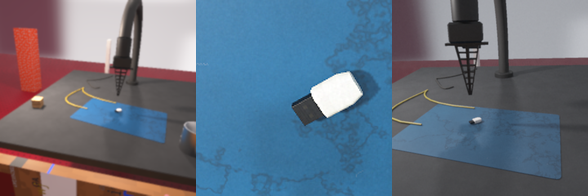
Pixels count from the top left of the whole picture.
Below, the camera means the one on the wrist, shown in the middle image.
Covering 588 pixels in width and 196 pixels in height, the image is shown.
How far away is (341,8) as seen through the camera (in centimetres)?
18.3

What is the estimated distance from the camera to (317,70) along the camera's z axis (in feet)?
0.646

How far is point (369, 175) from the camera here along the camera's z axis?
22.3 centimetres

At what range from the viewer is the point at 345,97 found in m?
0.192

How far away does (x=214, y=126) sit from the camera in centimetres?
21.4

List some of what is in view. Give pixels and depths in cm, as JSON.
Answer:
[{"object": "USB stick", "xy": [328, 98], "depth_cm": 19.3}]

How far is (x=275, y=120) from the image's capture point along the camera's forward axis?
210mm

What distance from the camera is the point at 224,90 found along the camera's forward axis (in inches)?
8.04
